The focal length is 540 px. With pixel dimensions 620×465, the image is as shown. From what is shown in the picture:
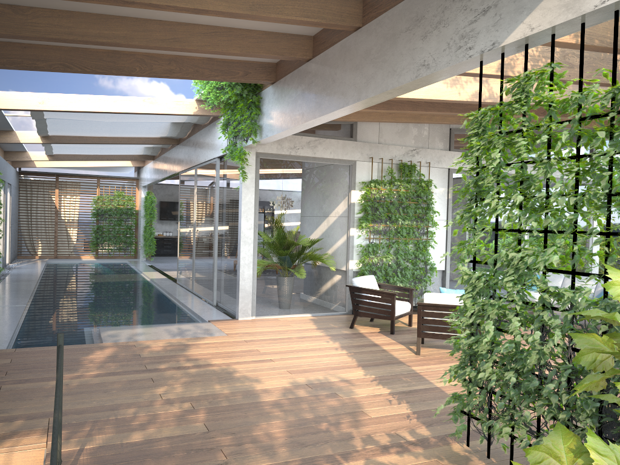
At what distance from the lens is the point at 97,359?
5843 mm

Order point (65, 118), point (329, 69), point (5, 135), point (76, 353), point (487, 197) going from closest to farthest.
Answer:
point (487, 197) < point (329, 69) < point (76, 353) < point (65, 118) < point (5, 135)

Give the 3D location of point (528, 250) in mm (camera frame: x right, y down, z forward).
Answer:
(1318, 111, 3234)

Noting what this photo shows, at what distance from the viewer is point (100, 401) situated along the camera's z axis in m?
4.53

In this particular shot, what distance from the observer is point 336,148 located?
9.05 meters

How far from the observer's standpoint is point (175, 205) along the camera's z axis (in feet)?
74.3

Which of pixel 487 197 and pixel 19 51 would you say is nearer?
pixel 487 197

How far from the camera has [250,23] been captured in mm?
5604

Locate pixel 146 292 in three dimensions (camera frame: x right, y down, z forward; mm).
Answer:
(-3626, 1325, 11930)

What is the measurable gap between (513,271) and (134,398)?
330 centimetres

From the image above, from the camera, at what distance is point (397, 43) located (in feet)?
14.6

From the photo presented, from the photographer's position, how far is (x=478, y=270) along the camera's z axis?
3689 mm

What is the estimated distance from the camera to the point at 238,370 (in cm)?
560

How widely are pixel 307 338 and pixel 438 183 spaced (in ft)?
14.2

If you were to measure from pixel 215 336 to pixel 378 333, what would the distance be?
90.4 inches

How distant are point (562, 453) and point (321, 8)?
15.1ft

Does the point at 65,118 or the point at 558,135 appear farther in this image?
the point at 65,118

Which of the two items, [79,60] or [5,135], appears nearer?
[79,60]

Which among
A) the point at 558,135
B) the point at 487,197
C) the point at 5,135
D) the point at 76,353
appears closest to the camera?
the point at 558,135

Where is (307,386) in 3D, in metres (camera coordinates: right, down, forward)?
(-0.03, 1.47, 5.11)

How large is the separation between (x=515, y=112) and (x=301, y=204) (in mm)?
5765

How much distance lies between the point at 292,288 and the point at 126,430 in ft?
16.6

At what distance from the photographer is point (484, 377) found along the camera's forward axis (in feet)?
11.0
